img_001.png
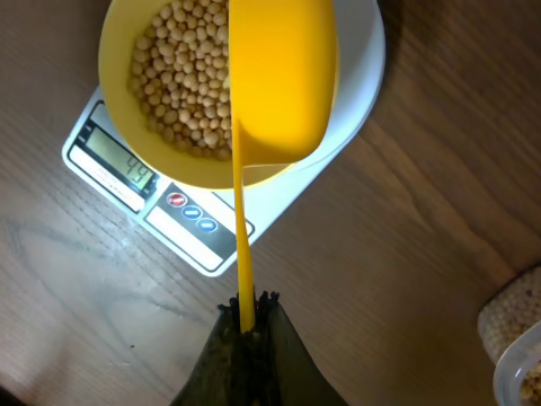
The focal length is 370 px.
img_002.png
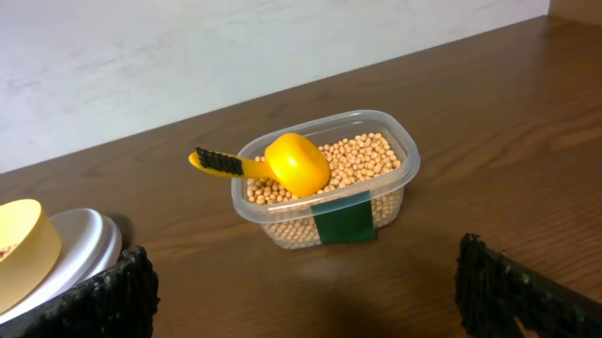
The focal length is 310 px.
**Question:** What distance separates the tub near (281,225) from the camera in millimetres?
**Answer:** 249 mm

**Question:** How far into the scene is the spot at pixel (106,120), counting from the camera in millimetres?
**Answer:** 574 mm

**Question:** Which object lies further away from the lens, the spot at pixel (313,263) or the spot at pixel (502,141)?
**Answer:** the spot at pixel (502,141)

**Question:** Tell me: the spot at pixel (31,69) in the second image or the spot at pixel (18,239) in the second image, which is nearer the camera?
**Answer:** the spot at pixel (18,239) in the second image

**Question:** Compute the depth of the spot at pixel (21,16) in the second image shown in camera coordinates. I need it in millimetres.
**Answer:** 465 mm

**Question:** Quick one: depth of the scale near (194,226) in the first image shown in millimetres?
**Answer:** 267 mm

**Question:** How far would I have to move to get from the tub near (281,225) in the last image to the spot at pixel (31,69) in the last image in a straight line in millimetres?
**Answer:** 547 mm

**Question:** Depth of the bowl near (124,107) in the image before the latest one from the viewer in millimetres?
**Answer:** 192 mm

